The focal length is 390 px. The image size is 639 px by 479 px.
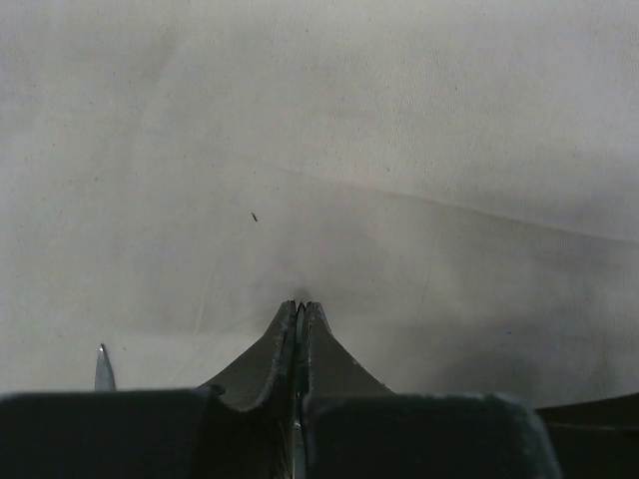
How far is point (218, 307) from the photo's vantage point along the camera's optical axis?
155 millimetres

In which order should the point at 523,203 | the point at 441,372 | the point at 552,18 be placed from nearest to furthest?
the point at 552,18 → the point at 523,203 → the point at 441,372

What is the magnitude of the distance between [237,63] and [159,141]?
3.7 cm

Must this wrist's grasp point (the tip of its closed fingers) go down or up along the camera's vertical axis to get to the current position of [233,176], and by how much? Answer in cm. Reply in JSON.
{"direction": "up", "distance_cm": 4.8}

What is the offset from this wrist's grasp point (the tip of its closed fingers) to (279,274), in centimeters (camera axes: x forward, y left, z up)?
(0.3, 1.0, 1.2)

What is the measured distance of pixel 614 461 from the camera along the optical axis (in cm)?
12.2

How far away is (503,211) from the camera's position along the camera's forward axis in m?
0.146

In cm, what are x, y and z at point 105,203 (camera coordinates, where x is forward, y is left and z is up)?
(13.9, 7.9, 1.4)

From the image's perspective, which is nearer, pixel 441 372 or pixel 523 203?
pixel 523 203

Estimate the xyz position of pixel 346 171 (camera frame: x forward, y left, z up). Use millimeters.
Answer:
(138, -7, 25)

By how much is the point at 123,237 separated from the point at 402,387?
5.16 inches

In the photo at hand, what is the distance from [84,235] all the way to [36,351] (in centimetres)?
5.8

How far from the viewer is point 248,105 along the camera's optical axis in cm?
12.9

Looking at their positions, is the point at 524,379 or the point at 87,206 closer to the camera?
the point at 87,206

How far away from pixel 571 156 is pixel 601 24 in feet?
0.139

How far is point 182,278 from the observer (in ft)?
0.493

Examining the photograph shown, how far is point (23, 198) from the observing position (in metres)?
0.137

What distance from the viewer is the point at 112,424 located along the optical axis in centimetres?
3.1

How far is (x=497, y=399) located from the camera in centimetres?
3.3

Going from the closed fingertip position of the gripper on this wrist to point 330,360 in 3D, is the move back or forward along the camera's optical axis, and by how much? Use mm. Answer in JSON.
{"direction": "back", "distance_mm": 59}

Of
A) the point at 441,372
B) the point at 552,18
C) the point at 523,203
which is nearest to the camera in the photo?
the point at 552,18

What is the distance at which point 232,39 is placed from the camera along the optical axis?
122mm

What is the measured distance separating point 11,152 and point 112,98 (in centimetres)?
4.1

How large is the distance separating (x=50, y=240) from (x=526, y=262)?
7.18 inches

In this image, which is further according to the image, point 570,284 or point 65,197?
point 570,284

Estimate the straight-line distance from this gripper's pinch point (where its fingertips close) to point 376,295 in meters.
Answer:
0.030

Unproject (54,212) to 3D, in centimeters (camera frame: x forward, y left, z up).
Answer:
(13.9, 9.8, 1.1)
